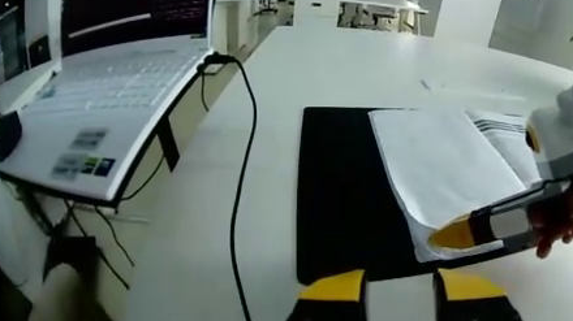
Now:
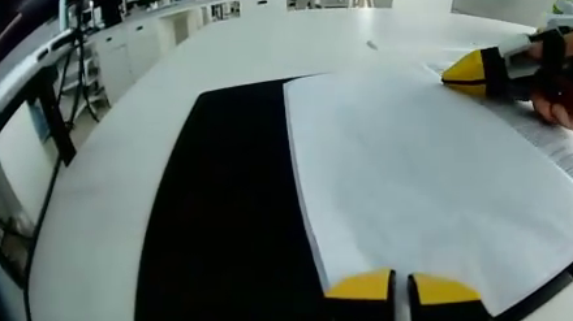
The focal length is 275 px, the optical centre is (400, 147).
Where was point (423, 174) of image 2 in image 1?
[455, 187]
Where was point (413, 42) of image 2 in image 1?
[456, 84]
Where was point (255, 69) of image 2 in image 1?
[342, 94]
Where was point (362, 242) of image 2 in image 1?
[424, 214]
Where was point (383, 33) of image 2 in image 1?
[433, 70]
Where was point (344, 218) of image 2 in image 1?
[416, 202]
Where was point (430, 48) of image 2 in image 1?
[468, 93]
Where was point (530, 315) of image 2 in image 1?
[496, 259]
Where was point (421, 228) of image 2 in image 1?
[451, 211]
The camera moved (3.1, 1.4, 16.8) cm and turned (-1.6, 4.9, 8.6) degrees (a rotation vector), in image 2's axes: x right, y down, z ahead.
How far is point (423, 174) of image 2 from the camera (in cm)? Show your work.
Same point in image 1: (455, 187)
Lens distortion: small
Corrected for the turn = (455, 187) rotated by (1.6, -4.9, -8.6) degrees = (436, 172)
Shift in x = 436 - 423 = 13 px
Pixels from centre = 436 - 400 = 36 px
Depth = (focal length * move right - pixels from centre * move ahead) / shift = (275 * 3.1 - 36 * 16.8) / 13 = (852.5 - 604.8) / 13 = 247.7 / 13 = 19.1 cm
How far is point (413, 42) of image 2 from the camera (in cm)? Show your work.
Same point in image 1: (456, 84)
Lens distortion: too large to triangulate
Depth by eye ≈ 51.5 cm
